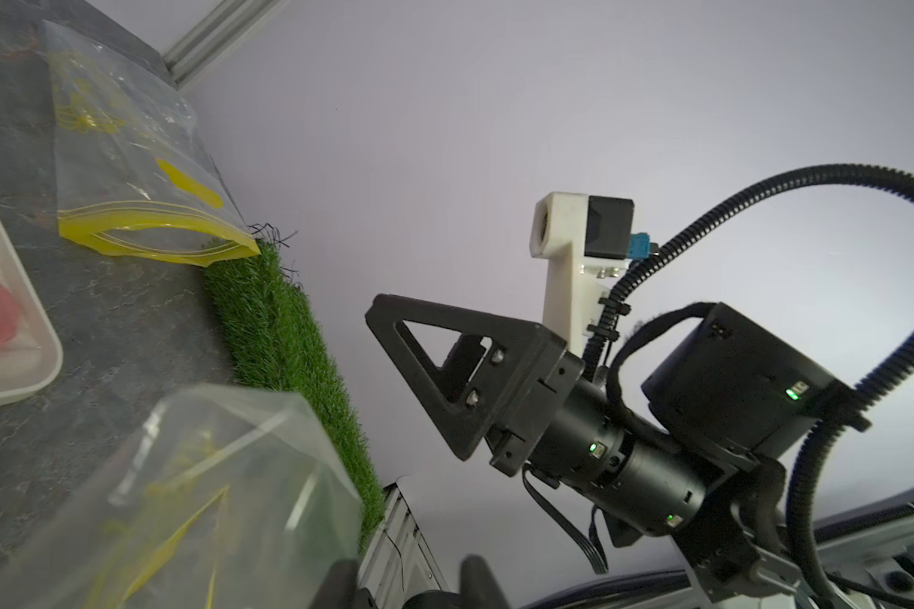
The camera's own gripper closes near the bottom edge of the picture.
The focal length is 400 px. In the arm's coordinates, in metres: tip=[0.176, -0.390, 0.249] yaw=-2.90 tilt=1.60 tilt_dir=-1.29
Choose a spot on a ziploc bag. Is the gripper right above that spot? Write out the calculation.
Ziploc bag: at (141, 198)
Going straight down, the gripper lands: below the image
Error right in the image ≈ -0.164 m
Error up in the image ≈ 0.297 m
Image right, in the arm's axes = (cos(yaw), sin(yaw)) = (cos(-2.90), sin(-2.90)) = (-0.971, -0.239)
Image up, in the arm's axes = (-sin(yaw), cos(yaw)) = (0.239, -0.971)
Move = error right × image right + error up × image up = -0.164 × (-0.971, -0.239) + 0.297 × (0.239, -0.971) = (0.230, -0.249) m
Goal = tip + move = (0.176, -0.390) + (0.230, -0.249) = (0.406, -0.639) m
Distance to move = √(0.230² + (-0.249)²) = 0.339 m
Lined up (within 0.02 m)? 0.339 ≥ 0.02, so no
